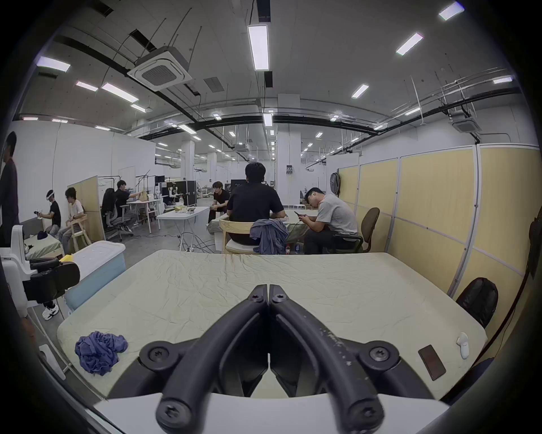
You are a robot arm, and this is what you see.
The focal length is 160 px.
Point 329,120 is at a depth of 5.50 meters.
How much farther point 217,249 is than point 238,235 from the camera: 0.91 meters.
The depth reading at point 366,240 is 1.42 meters.
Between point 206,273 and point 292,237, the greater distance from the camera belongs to point 292,237.
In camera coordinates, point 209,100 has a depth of 5.87 meters.
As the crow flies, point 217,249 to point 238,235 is 1.10 meters.
